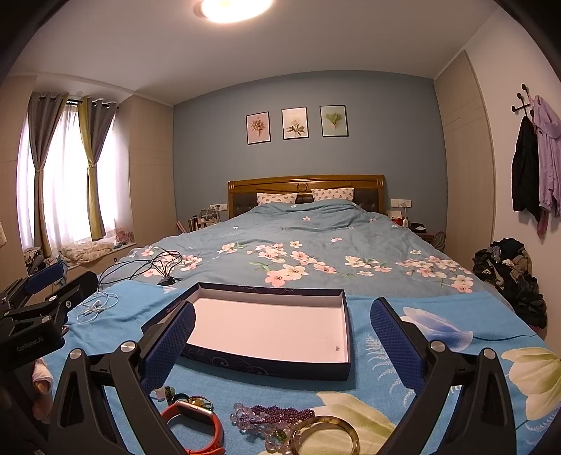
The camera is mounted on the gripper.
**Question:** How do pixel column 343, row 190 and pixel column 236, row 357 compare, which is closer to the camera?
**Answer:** Pixel column 236, row 357.

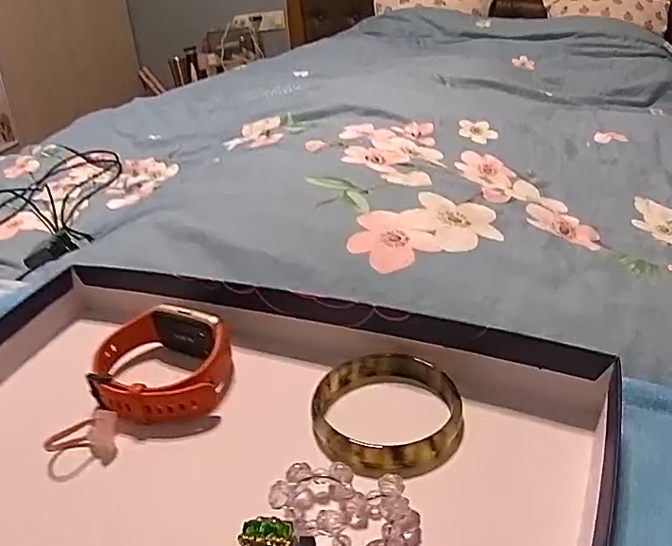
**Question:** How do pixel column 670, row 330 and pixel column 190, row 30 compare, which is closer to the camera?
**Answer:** Pixel column 670, row 330.

